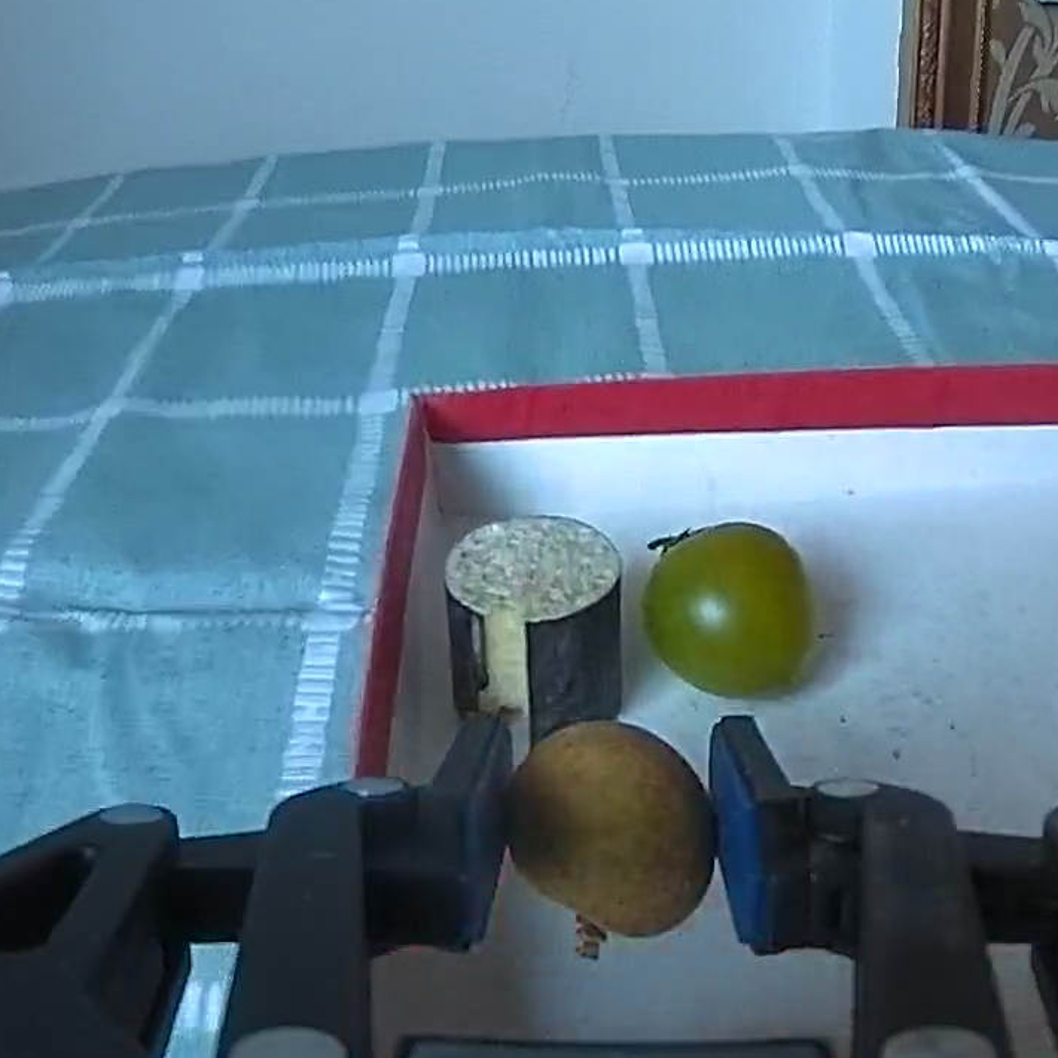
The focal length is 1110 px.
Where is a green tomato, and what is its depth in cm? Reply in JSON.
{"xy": [725, 604], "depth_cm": 20.7}
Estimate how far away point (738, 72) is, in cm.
80.7
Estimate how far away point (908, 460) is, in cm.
27.7
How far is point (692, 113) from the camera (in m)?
0.814
